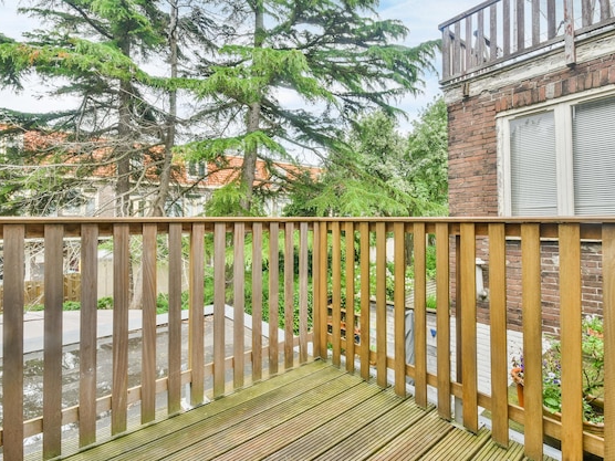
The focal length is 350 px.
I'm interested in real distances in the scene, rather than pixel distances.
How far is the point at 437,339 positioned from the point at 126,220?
1.74 m

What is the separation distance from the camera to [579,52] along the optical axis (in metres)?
3.80

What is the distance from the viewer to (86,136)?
7.51 metres

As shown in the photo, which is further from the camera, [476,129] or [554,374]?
[476,129]

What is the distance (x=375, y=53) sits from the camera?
7203mm

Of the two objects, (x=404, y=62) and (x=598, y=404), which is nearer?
(x=598, y=404)

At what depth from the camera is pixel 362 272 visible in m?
2.39

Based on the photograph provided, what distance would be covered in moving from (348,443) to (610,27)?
456cm

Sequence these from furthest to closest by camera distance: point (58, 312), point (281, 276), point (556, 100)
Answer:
point (281, 276) > point (556, 100) > point (58, 312)

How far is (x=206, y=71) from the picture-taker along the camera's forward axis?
8.18 meters

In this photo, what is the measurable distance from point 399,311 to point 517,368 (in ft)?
2.80

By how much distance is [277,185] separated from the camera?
815 cm

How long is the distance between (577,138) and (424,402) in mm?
3418

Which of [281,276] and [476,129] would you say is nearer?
[476,129]

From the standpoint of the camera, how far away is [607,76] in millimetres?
3555

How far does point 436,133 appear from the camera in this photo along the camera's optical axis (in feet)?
36.5

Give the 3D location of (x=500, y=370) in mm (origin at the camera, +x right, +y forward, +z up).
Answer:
(906, 1696, -661)

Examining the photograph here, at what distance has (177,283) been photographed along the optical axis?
6.46 feet

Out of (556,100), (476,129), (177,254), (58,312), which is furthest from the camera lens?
(476,129)

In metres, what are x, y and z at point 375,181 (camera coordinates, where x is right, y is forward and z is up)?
(1.52, 8.02, 1.09)

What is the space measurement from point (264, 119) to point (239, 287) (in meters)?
6.24

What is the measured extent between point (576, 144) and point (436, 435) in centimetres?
355

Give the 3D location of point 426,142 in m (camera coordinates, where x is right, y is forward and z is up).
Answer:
(3.68, 11.14, 2.75)
